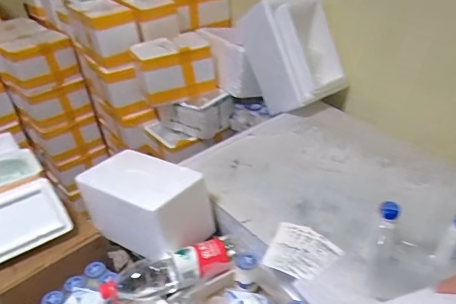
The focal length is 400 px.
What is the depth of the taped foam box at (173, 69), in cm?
144.0
